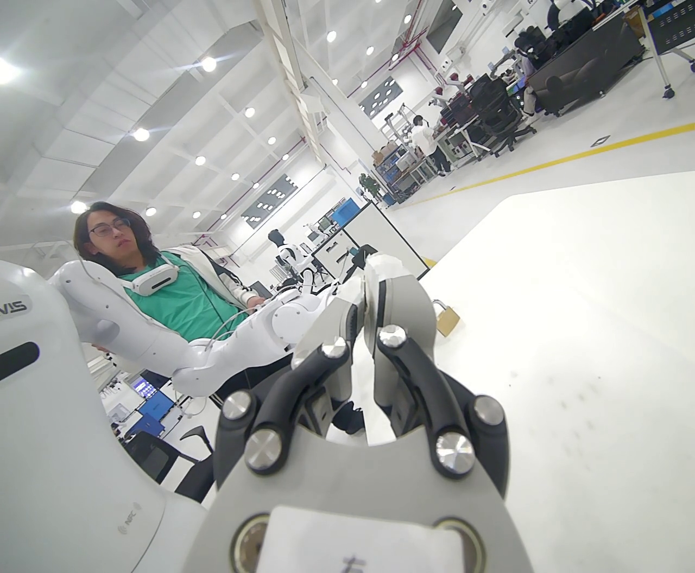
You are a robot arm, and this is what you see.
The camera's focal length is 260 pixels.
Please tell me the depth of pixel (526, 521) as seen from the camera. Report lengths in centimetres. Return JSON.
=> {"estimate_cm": 19.0}
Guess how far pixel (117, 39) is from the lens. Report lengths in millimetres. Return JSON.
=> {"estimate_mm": 2275}
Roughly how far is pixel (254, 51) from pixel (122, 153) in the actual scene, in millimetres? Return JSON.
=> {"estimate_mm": 2462}
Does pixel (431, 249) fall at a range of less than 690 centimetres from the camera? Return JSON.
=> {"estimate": true}
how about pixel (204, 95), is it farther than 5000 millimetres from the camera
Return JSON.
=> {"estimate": false}
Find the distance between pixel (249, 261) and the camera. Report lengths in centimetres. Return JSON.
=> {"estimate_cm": 639.3}
